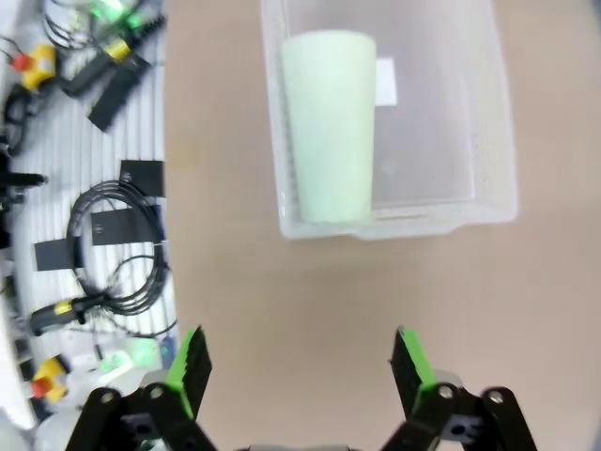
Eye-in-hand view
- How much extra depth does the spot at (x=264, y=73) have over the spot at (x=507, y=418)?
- The spot at (x=264, y=73) sits 28 cm further back.
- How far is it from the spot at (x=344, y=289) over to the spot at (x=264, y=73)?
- Around 25 cm.
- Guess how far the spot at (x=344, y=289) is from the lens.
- Roughly 36 cm from the viewpoint.
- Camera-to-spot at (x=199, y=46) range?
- It's roughly 36 cm from the lens.
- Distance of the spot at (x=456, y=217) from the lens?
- The depth is 33 cm.
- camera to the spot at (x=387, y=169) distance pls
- Around 34 cm.
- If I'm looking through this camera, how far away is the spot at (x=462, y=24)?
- 32 cm.
